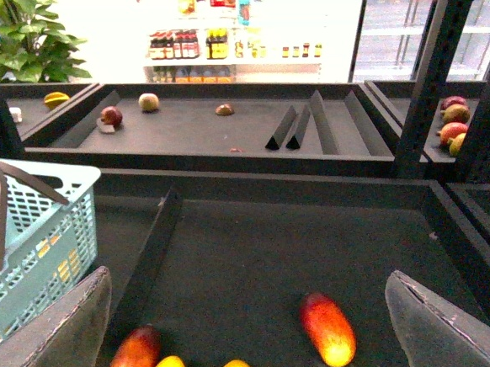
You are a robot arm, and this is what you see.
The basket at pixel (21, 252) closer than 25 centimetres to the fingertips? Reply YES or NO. NO.
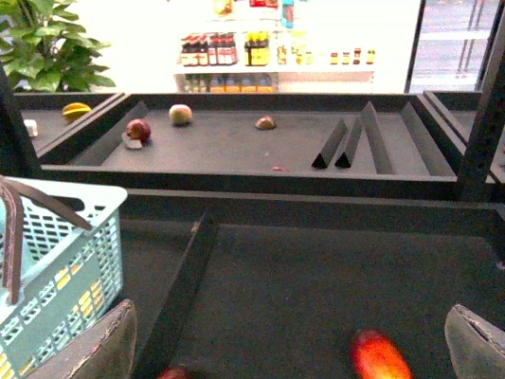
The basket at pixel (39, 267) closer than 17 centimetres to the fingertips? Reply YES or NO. NO.
